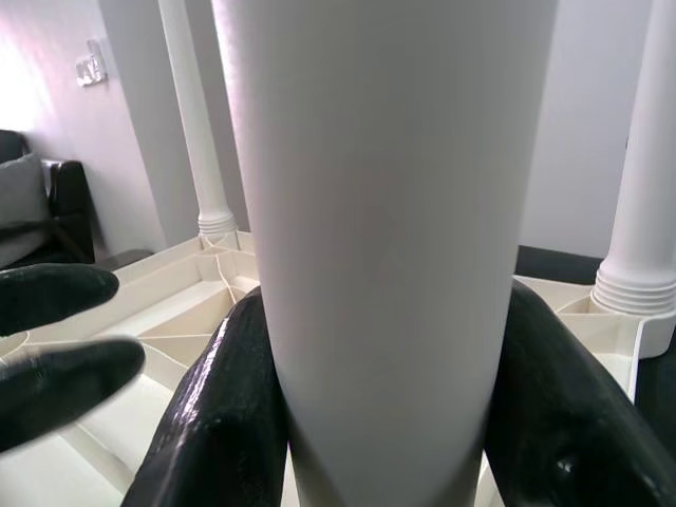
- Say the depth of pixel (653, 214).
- About 28.7 centimeters
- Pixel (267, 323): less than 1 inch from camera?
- No
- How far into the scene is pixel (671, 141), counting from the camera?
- About 27.4 centimeters
